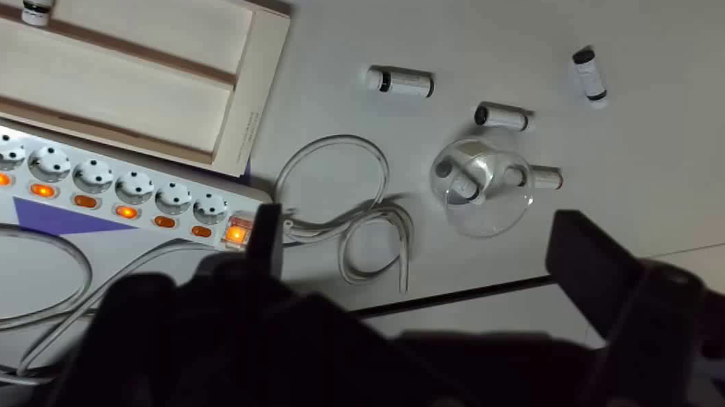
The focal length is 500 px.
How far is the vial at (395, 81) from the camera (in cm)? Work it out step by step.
Physical size ≈ 8.5 cm
Opposite edges: (365, 77), (433, 86)
Size in the image = √((433 - 365)² + (86 - 77)²) = 69 px
Distance from the camera = focal length × physical size / size in the image = 500 × 8.5 / 69 = 61.6 cm
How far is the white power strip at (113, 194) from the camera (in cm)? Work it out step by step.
Physical size ≈ 8.1 cm
Opposite edges: (107, 219), (124, 150)
Size in the image = √((124 - 107)² + (219 - 150)²) = 71 px
Distance from the camera = focal length × physical size / size in the image = 500 × 8.1 / 71 = 57.0 cm
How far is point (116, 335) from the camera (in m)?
0.092
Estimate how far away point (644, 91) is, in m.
0.707
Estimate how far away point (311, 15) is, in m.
0.556
